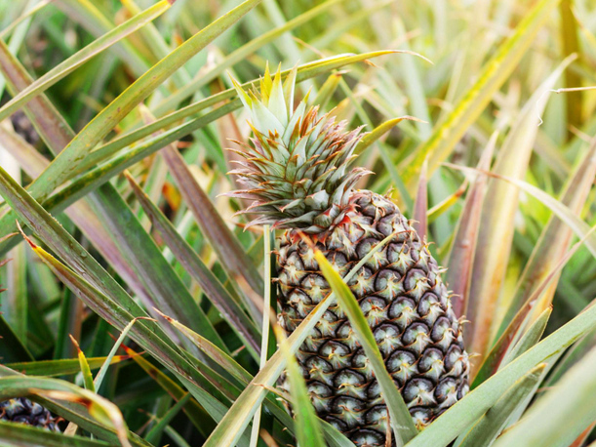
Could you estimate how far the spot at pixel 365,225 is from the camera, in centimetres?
About 36.8 cm.
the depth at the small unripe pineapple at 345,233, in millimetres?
Close to 365 mm.
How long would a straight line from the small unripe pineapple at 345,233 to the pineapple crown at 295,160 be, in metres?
I'd say 0.054 m.
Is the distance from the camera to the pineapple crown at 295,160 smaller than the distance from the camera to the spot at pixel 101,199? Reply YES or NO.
YES
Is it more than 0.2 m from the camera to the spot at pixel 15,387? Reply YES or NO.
YES
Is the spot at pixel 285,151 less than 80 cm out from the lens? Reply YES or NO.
YES
